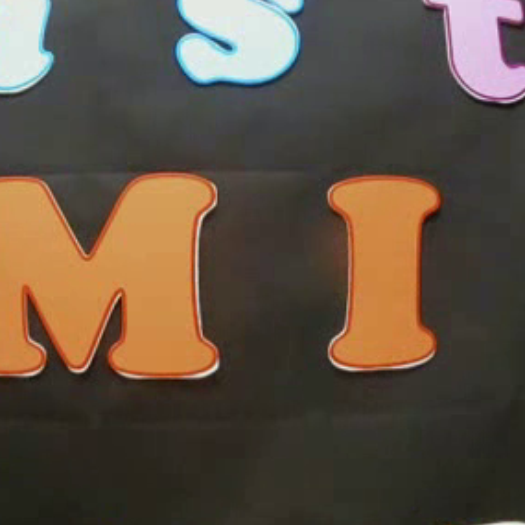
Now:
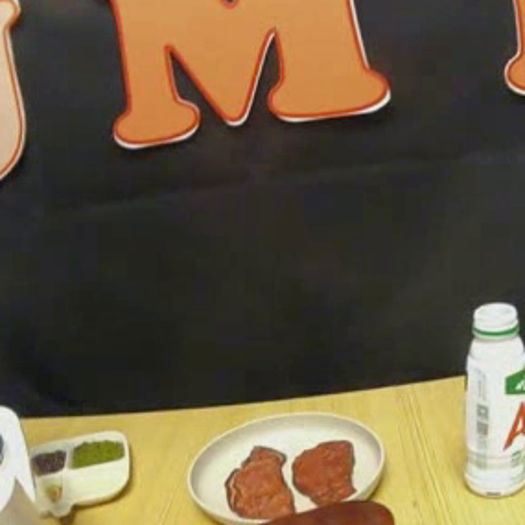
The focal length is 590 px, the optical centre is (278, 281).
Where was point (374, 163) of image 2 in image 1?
[198, 419]
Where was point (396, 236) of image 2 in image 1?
[210, 477]
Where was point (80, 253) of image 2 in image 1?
out of view
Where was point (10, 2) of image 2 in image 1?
out of view
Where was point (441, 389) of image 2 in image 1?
out of view
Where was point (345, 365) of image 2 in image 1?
out of view
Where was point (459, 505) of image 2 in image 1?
out of view
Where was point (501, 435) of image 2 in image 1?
out of view
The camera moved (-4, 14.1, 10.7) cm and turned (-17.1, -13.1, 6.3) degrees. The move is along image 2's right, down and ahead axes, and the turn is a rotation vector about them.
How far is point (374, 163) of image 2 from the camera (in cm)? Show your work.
Same point in image 1: (198, 419)
Lens distortion: too large to triangulate
Depth ≈ 76.6 cm
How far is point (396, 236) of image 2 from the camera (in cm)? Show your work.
Same point in image 1: (210, 477)
Lens distortion: too large to triangulate
Depth ≈ 79.5 cm
